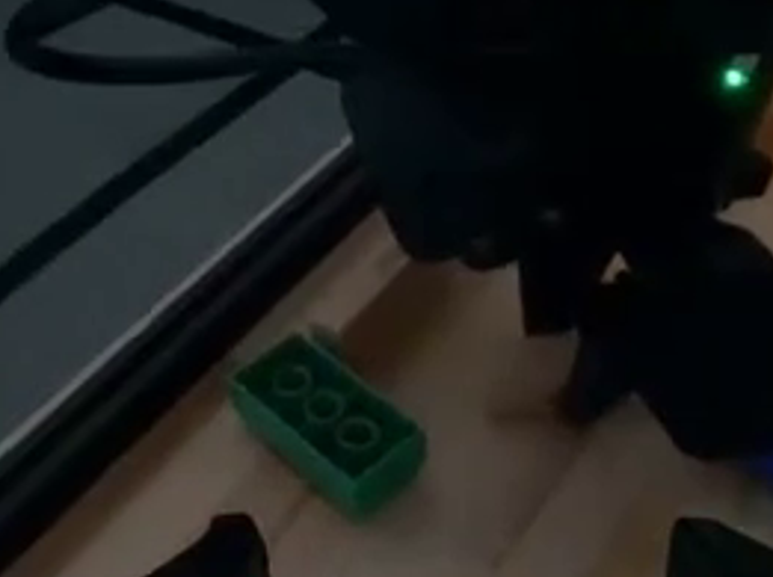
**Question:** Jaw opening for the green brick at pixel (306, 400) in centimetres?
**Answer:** 4 cm

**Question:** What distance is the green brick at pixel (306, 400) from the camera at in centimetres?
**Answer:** 32 cm

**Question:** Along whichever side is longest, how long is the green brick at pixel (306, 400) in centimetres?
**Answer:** 7 cm

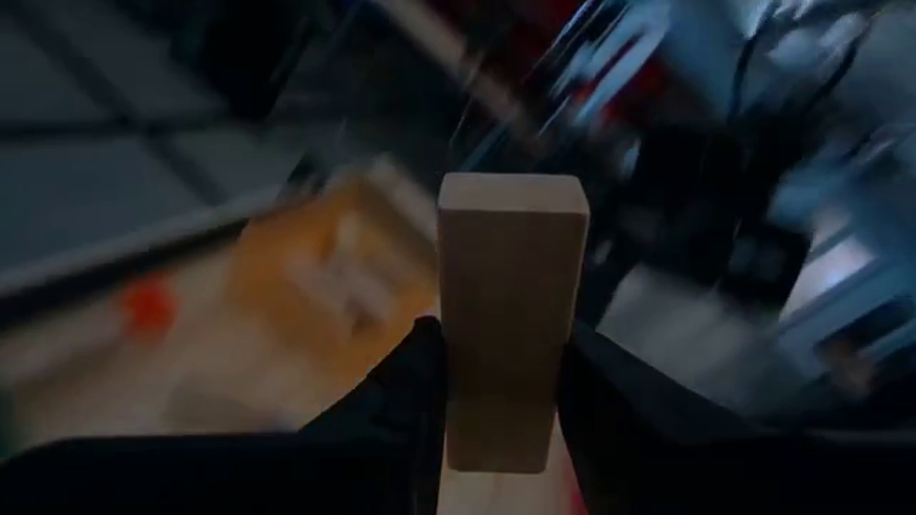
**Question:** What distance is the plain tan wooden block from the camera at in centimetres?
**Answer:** 8 cm

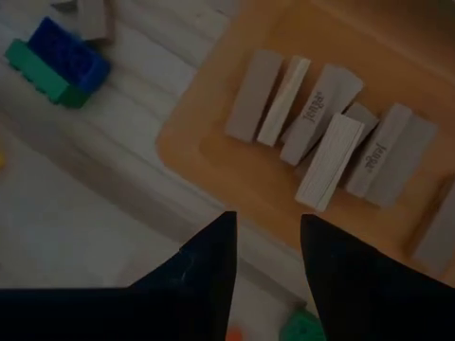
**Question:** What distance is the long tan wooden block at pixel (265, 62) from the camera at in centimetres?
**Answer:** 25 cm

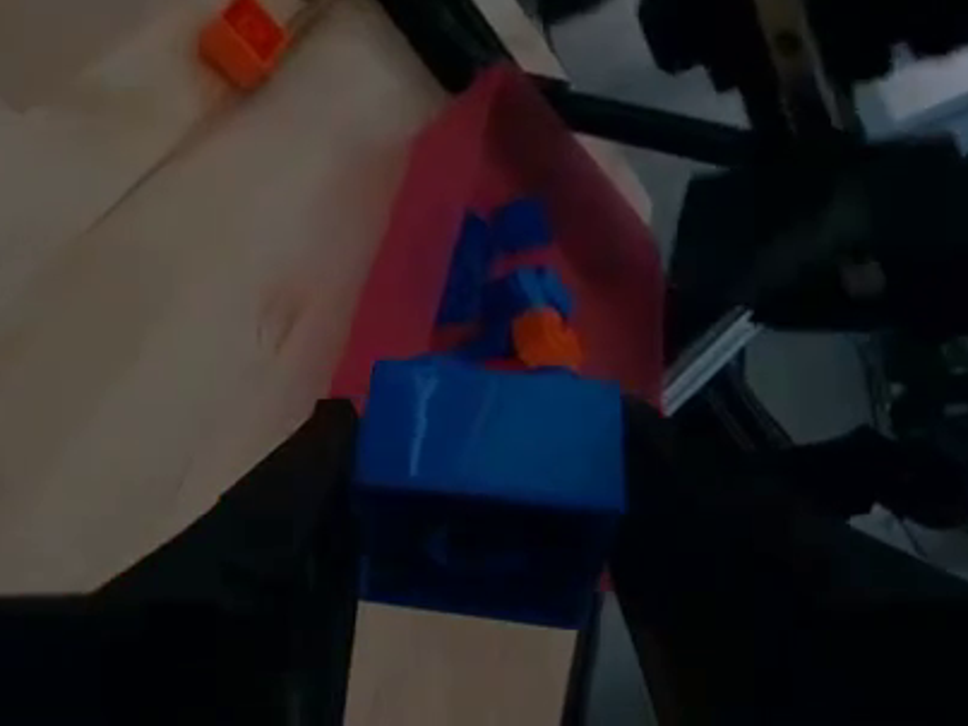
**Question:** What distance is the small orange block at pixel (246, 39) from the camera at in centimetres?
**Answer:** 36 cm

